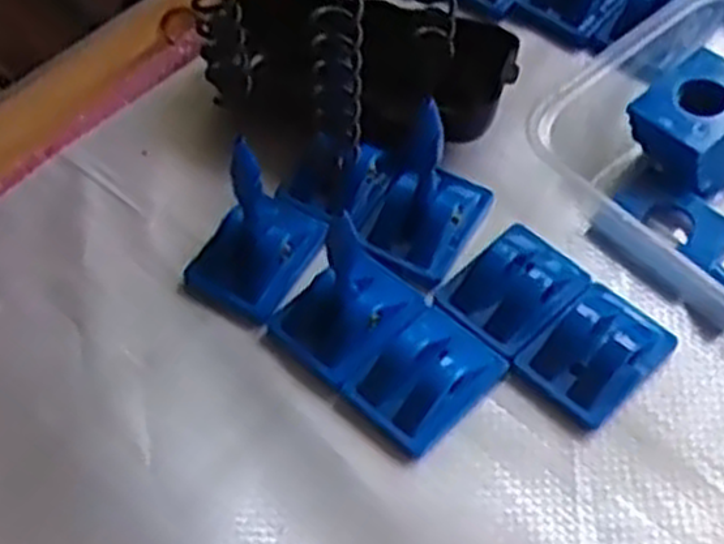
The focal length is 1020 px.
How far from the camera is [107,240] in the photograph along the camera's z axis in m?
0.364

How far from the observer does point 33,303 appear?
1.130ft

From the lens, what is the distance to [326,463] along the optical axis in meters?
0.311

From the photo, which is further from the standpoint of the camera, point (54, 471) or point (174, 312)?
point (174, 312)

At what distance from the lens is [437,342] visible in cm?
32.3

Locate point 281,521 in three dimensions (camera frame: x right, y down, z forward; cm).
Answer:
(-2.4, 7.4, 30.0)

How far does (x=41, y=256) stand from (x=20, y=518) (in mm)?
101

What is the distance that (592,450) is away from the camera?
12.37 inches

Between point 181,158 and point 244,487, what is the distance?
136mm

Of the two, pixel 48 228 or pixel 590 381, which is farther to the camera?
pixel 48 228

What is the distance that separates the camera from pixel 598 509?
30.3 cm

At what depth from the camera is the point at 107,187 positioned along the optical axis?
1.241 feet

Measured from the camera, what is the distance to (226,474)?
1.010 ft

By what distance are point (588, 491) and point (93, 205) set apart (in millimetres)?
201

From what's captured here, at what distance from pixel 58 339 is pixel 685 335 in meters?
0.208

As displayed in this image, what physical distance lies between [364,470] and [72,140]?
177 millimetres

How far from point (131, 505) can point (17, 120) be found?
0.580 feet

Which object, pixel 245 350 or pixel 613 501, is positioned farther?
pixel 245 350

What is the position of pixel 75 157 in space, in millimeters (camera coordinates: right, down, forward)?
(-108, -43, 385)

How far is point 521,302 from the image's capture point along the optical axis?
1.094 feet

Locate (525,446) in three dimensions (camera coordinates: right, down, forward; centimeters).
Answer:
(5.1, 5.4, 31.5)
